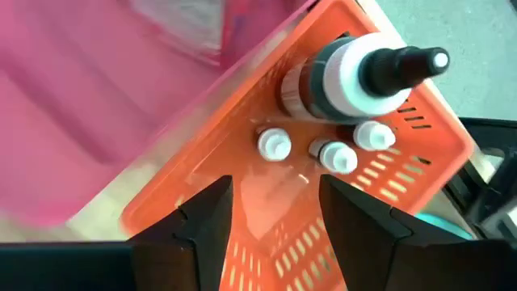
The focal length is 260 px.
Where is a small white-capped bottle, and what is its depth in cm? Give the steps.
Location: (334, 154)
Edge pixels: (325, 167), (342, 142)
Size in the image = √((342 − 325)² + (167 − 142)²) = 30 px
True size ≈ 1.8 cm
Distance from the camera = focal length × true size ÷ size in the image = 260 × 1.8 ÷ 30 = 15.6 cm
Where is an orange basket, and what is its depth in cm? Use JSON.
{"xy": [280, 259], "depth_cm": 18.6}
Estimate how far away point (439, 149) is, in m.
0.150
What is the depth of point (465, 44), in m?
1.070
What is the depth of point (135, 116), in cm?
17.2
